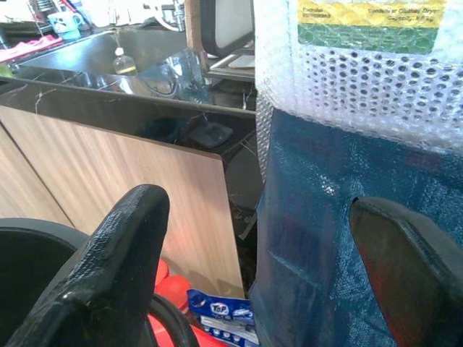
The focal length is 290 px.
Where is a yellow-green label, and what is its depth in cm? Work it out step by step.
Location: (399, 25)
Edges: (299, 27), (438, 27)
Apparent size = 438 - 299 = 139 px
Actual size ~ 8.1 cm
Depth = focal length * actual size / apparent size = 290 * 8.1 / 139 = 16.9 cm
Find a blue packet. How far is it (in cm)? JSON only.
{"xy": [226, 318], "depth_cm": 74.6}
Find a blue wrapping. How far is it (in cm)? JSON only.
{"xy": [312, 298], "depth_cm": 35.9}
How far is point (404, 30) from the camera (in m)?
0.161
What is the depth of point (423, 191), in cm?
22.4
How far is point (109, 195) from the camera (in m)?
0.829
